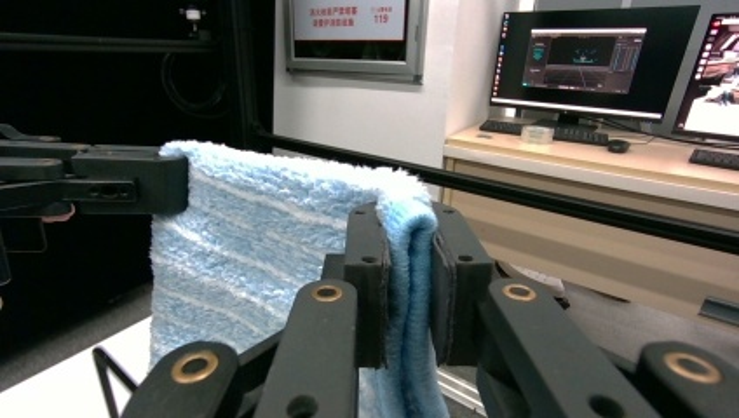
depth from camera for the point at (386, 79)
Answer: The depth is 1.36 metres.
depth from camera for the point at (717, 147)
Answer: The depth is 1.22 metres.
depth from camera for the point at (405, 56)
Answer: The depth is 1.29 metres.
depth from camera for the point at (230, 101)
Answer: The depth is 1.40 metres.
